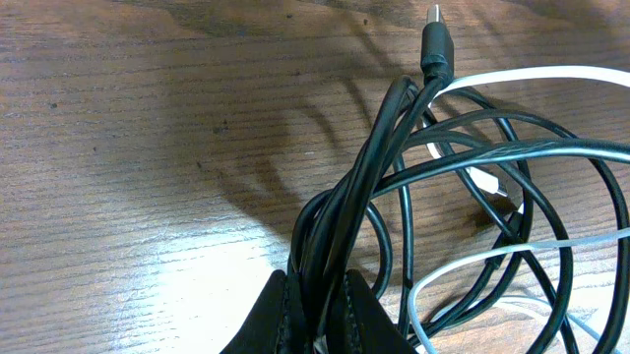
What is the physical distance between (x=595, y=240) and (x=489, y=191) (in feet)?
0.26

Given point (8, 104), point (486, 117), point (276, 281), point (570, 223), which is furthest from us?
point (570, 223)

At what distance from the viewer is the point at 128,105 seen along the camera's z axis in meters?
0.13

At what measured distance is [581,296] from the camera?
0.21 m

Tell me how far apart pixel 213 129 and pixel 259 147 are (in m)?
0.02

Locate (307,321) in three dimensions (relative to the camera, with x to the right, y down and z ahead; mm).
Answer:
(-2, 31, 70)

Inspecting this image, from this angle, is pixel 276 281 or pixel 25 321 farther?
pixel 25 321

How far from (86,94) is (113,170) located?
0.03 meters

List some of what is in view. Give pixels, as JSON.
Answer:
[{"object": "white cable", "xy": [531, 74]}, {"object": "black plug", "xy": [435, 44]}]

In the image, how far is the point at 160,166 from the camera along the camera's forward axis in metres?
0.13

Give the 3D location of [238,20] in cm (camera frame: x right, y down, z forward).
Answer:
(-3.3, -6.6, 13.3)

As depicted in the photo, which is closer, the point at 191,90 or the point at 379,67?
the point at 191,90

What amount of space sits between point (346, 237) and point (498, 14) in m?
0.16

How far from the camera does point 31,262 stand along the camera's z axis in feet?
0.41

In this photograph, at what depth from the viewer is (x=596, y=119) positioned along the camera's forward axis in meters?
0.19

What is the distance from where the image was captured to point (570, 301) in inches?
8.15

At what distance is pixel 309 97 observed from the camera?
0.14 meters

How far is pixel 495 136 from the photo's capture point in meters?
0.17
